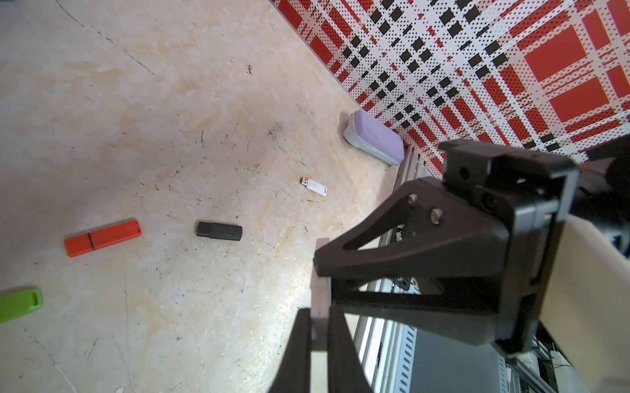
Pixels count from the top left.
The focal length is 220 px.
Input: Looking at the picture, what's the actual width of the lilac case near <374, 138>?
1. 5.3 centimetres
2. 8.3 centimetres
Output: 2
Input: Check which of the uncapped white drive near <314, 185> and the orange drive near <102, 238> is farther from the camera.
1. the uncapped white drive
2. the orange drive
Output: 1
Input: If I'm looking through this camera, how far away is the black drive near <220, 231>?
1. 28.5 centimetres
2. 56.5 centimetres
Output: 1
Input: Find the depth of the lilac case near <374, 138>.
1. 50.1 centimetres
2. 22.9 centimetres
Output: 1
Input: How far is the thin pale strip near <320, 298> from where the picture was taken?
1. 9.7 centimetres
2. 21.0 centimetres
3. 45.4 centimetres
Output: 1
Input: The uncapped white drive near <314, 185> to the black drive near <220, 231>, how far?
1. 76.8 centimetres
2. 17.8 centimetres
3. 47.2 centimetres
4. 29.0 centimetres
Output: 2
